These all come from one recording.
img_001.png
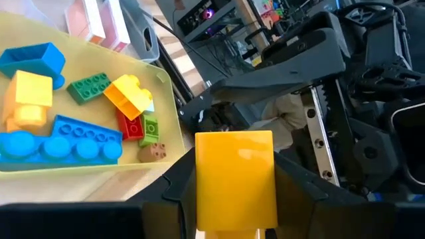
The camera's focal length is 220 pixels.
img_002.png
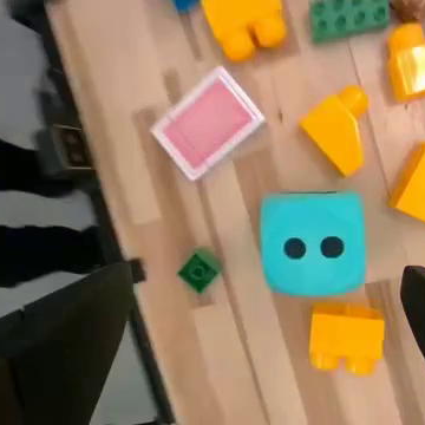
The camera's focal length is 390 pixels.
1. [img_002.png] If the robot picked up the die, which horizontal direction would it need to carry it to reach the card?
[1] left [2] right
1
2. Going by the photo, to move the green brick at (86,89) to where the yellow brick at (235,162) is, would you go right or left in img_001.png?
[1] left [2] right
2
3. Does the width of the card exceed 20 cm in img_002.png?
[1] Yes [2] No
2
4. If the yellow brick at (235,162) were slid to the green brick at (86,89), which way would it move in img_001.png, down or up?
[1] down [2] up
2
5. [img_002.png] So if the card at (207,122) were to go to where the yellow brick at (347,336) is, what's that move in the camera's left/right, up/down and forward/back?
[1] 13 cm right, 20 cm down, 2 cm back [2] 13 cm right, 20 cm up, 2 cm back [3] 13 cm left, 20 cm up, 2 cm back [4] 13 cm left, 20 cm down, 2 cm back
1
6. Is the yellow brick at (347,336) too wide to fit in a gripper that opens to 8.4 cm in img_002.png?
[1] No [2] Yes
1
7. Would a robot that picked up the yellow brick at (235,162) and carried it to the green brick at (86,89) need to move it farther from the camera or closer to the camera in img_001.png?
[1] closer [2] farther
2
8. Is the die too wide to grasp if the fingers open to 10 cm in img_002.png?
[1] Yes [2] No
2
